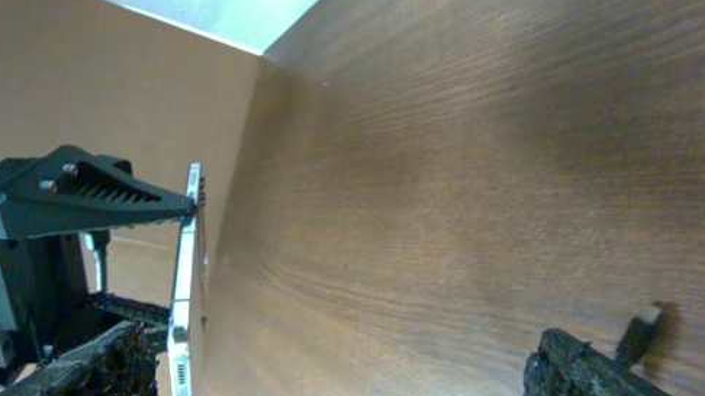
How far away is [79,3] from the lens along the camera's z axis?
0.791 metres

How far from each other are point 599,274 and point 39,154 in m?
0.844

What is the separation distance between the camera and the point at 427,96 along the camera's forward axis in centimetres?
38.6

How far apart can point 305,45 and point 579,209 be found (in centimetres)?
55.0

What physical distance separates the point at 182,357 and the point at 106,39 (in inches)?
32.40

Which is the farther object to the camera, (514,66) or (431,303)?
(431,303)

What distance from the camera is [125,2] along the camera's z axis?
2.640 feet

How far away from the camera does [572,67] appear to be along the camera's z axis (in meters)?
0.263

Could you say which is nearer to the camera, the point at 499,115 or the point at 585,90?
the point at 585,90

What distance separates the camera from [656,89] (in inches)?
8.62

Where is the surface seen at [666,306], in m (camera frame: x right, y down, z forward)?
(0.129, 0.044, 0.196)

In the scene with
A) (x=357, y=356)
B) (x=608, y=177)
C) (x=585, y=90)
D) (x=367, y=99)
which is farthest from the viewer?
(x=367, y=99)

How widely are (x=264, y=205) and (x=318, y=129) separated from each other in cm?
17.0

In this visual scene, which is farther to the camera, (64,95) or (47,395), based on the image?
(64,95)

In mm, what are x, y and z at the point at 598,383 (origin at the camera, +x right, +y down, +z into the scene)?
(37, 28, 73)

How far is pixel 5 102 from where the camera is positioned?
745mm

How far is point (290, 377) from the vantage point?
488 mm

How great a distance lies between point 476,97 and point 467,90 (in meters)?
0.013

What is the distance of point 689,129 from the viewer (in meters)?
0.202

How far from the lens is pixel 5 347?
0.229 meters

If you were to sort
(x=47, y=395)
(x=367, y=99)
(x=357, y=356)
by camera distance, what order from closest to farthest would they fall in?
(x=47, y=395) < (x=357, y=356) < (x=367, y=99)

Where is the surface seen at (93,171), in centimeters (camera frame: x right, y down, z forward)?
(-13.2, -1.3, 23.6)

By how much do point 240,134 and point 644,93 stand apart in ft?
2.571
